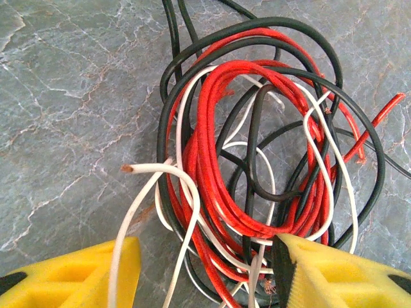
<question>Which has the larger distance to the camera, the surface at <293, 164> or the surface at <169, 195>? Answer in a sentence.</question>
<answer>The surface at <293, 164>, it's more distant.</answer>
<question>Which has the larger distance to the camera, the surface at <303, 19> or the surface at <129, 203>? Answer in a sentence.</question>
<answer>The surface at <303, 19>, it's more distant.</answer>
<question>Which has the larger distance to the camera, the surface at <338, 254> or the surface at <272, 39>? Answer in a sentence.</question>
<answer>The surface at <272, 39>, it's more distant.</answer>
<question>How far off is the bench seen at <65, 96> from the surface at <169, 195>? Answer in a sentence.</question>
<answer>I get 6 centimeters.</answer>
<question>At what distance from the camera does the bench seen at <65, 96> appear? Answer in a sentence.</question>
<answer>It's 10 centimeters away.</answer>
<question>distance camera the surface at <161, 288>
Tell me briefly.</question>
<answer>Somewhere near 10 centimeters.</answer>
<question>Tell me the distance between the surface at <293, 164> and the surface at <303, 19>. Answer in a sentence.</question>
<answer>It comes to 12 centimeters.</answer>
